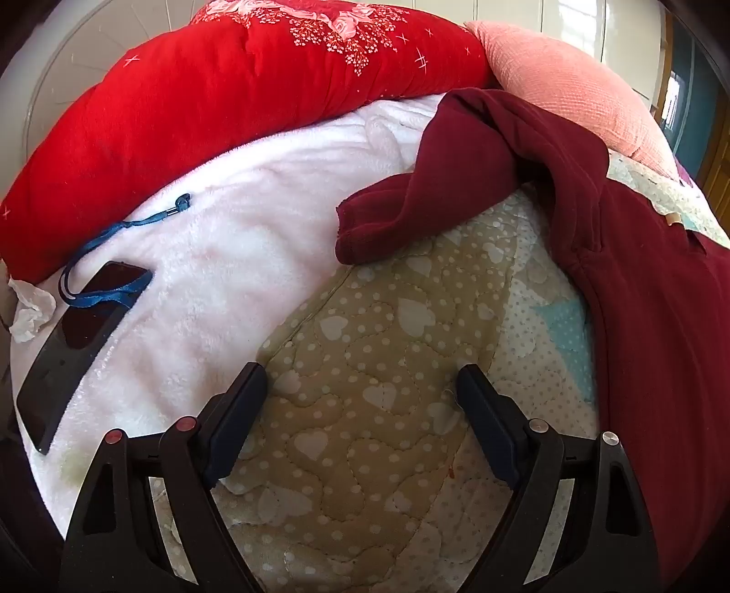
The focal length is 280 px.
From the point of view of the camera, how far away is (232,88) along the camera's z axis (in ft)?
0.573

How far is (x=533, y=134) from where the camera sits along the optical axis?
126 mm

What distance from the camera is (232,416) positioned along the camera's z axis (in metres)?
0.074

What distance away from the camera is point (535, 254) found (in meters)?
0.143

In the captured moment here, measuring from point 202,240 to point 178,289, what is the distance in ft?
0.145

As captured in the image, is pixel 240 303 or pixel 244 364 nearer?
pixel 244 364

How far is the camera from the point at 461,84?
385 mm

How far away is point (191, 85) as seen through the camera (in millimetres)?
151

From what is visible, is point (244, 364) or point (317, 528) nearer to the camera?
point (317, 528)

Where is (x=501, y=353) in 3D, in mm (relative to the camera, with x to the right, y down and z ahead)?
(58, 23, 105)

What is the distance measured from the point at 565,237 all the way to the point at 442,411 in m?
0.115

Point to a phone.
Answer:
[78,338]

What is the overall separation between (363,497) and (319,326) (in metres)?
0.068

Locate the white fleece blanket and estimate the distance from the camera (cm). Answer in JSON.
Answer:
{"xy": [219, 274], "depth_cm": 14.9}

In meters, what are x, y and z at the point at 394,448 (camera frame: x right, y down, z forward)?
(0.011, 0.049, 0.083)

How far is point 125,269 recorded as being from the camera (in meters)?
0.157

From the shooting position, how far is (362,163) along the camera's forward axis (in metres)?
0.212

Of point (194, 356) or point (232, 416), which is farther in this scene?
point (194, 356)

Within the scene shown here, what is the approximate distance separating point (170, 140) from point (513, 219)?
279mm

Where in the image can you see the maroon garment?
(648, 319)
